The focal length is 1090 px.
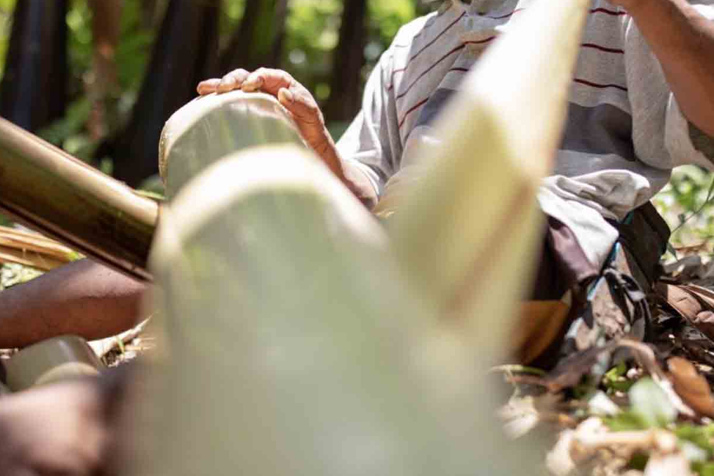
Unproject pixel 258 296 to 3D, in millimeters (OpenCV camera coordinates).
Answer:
(-94, 55, 1027)

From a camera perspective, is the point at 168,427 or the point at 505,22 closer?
the point at 168,427

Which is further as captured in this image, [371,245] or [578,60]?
[578,60]

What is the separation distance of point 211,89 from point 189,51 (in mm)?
2173

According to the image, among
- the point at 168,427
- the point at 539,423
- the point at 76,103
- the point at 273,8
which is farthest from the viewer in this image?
the point at 76,103

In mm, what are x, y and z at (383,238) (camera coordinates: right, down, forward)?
(26, 0, 1092)

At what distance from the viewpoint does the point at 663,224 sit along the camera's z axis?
2.00 metres

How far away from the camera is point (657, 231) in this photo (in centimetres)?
197

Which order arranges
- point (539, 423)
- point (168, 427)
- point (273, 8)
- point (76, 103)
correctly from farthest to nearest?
point (76, 103) > point (273, 8) > point (539, 423) > point (168, 427)

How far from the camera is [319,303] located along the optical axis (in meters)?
1.01

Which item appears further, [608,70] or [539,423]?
[608,70]

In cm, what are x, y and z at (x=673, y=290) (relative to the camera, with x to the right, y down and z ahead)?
(57, 9, 199)

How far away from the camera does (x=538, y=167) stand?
1145 millimetres

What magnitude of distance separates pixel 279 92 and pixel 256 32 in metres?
2.47

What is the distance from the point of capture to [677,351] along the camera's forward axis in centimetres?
189

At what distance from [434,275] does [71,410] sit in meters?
0.38

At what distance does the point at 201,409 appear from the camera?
3.17ft

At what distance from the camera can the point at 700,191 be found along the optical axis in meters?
3.41

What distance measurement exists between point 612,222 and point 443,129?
73 centimetres

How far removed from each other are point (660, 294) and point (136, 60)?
12.3 ft

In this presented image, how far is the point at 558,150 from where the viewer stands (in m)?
1.88

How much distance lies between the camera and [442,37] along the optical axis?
2145 mm

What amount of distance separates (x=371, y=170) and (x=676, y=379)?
37.5 inches
